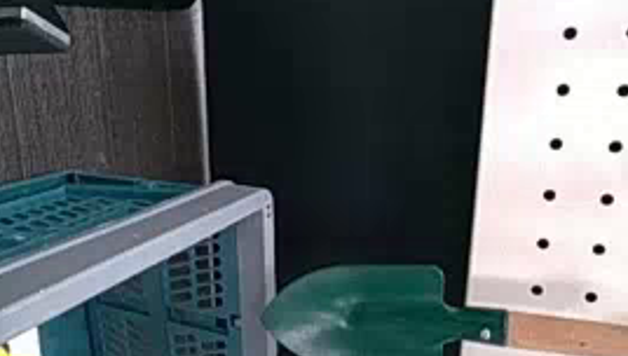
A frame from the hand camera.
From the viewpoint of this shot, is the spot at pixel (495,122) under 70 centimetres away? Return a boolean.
true
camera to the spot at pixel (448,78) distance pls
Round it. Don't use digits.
forty-six centimetres
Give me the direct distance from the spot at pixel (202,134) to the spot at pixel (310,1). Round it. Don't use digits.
nineteen centimetres
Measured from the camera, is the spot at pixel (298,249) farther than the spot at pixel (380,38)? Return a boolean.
true
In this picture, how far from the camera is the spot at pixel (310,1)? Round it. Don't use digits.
fifty centimetres
